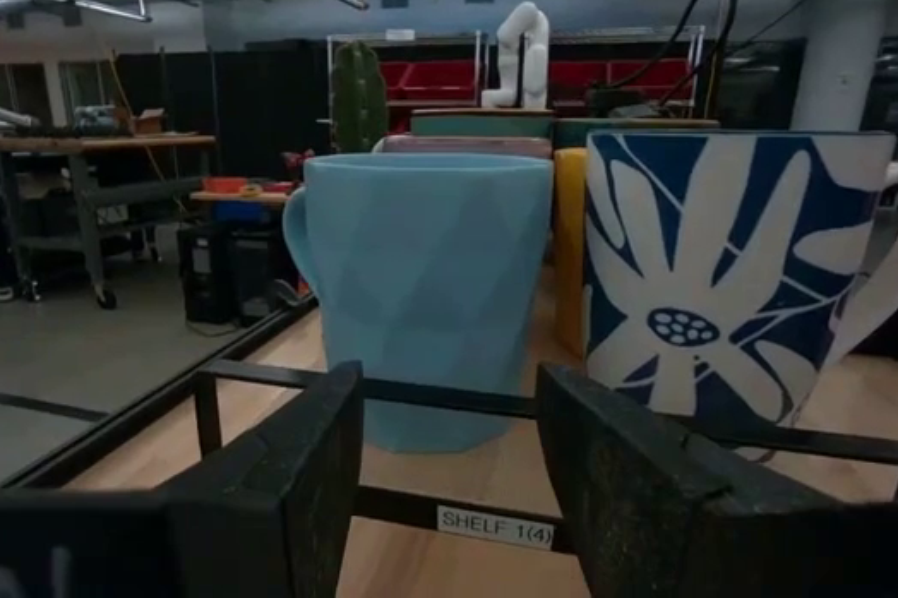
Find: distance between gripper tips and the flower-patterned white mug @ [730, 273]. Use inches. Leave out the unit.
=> 3.4
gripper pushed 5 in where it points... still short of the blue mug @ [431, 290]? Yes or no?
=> No.
